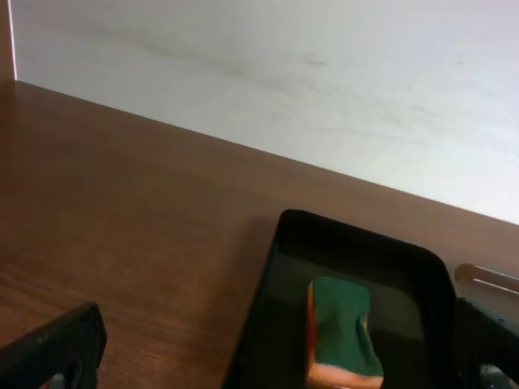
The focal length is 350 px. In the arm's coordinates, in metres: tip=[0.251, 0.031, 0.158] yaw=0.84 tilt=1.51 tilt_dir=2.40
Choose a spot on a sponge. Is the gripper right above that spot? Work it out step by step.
Sponge: at (342, 366)
Going straight down, the gripper lands: below the image
Error right in the image ~ 0.083 m
Error up in the image ~ 0.095 m
Image right, in the arm's axes = (cos(yaw), sin(yaw)) = (cos(0.84), sin(0.84)) = (0.667, 0.745)
Image up, in the arm's axes = (-sin(yaw), cos(yaw)) = (-0.745, 0.667)
Move = error right * image right + error up * image up = 0.083 * (0.667, 0.745) + 0.095 * (-0.745, 0.667) = (-0.015, 0.125) m
New position = tip + move = (0.251, 0.031) + (-0.015, 0.125) = (0.236, 0.156) m
Distance to move = sqrt((-0.015)**2 + 0.125**2) = 0.126 m
Lined up (within 0.02 m)? 0.126 >= 0.02, so no
